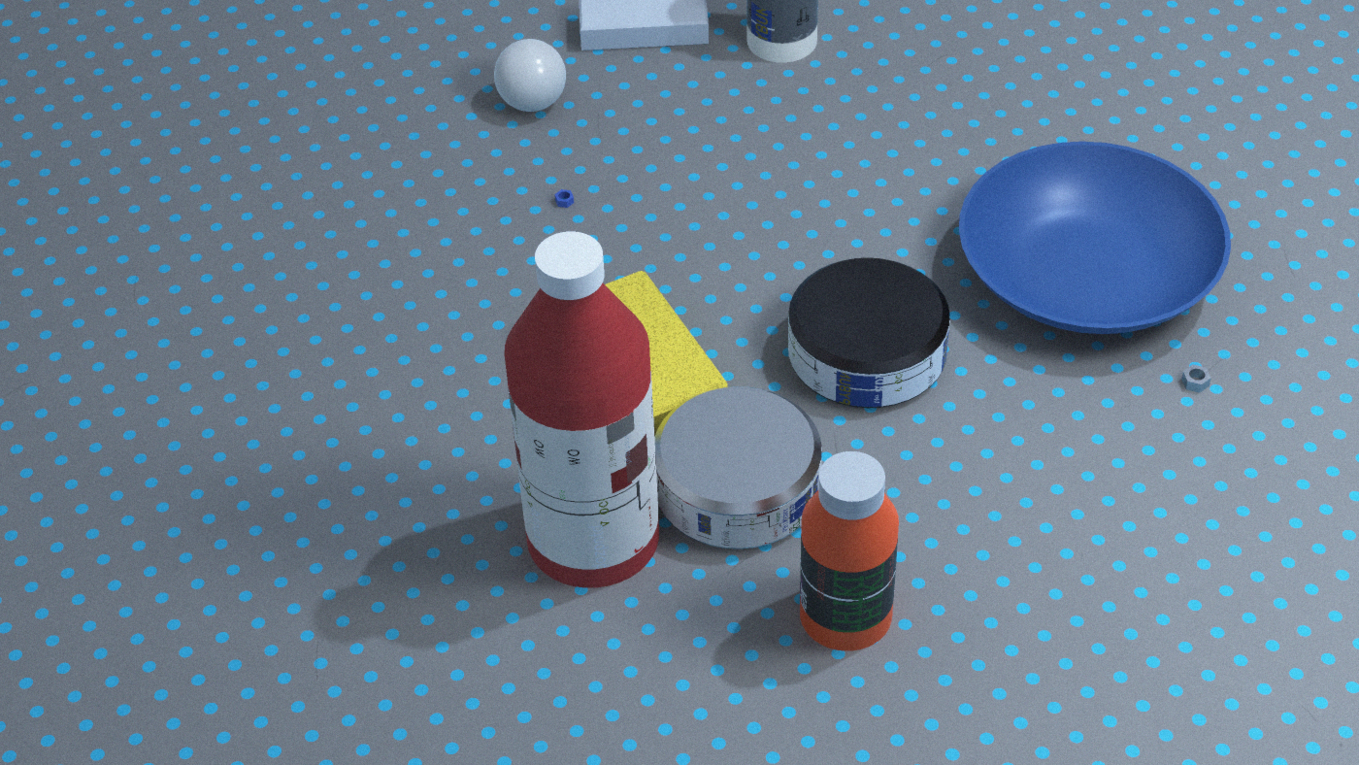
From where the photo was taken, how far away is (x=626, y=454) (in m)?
1.071

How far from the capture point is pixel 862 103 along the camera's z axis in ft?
4.509

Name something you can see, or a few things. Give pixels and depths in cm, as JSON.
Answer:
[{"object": "can", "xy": [868, 332], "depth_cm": 119.8}, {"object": "bottle", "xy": [848, 554], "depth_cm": 105.0}]

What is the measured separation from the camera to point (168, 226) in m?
1.317

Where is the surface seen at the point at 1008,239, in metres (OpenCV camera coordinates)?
(0.183, -0.080, 1.281)

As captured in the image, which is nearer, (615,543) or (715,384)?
(615,543)

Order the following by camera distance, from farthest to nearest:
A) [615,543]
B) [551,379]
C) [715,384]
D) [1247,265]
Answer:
[1247,265], [715,384], [615,543], [551,379]

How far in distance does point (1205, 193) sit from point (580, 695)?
0.456 metres

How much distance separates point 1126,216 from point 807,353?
8.74 inches

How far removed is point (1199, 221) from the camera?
126.6cm

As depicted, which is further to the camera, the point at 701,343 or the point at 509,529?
the point at 701,343

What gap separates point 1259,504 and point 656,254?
35.9 cm

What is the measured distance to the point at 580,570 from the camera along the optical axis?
3.685 ft

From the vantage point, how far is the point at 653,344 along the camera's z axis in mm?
1209

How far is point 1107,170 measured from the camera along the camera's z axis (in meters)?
1.297

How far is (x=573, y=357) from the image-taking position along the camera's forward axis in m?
1.025

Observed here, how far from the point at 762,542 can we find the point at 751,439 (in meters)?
0.052

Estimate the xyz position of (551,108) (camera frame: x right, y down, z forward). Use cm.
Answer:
(-7.7, -16.5, 137.9)
